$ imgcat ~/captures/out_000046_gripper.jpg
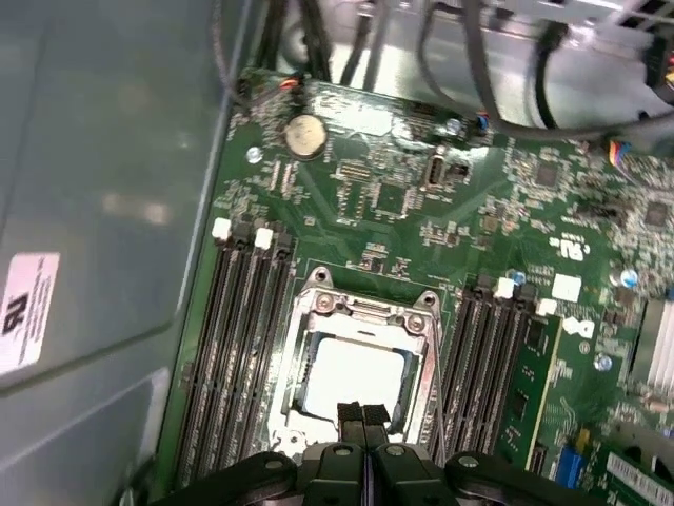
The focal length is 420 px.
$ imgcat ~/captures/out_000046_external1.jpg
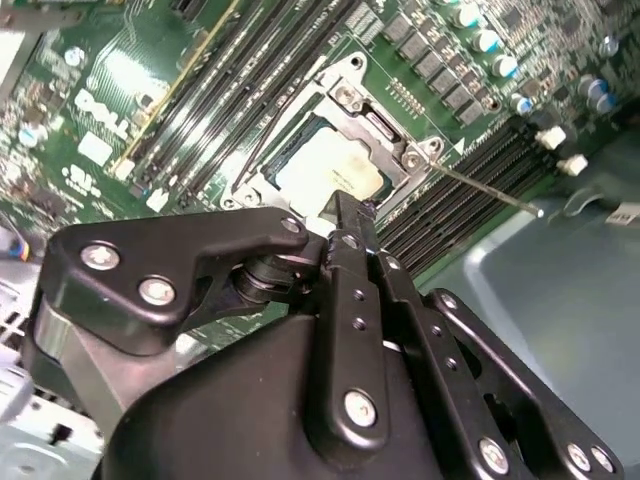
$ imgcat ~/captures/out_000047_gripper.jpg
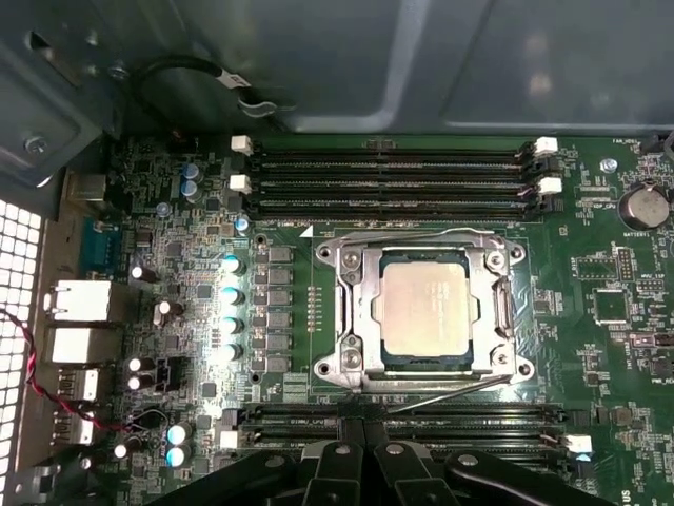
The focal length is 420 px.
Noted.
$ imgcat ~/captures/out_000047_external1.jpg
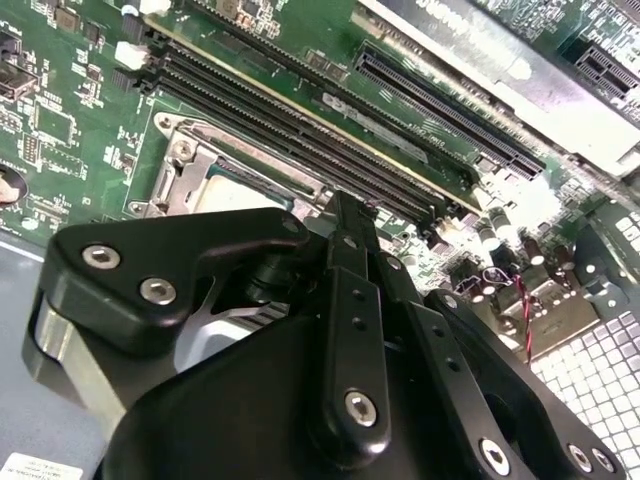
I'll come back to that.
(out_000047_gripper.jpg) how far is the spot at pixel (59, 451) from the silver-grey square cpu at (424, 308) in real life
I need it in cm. 17.1
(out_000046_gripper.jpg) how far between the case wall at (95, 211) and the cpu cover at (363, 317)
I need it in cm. 12.6
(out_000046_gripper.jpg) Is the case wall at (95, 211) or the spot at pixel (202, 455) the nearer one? case wall at (95, 211)
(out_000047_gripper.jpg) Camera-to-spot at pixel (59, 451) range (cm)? 17.7
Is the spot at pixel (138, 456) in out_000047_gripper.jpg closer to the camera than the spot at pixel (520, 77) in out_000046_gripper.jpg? yes
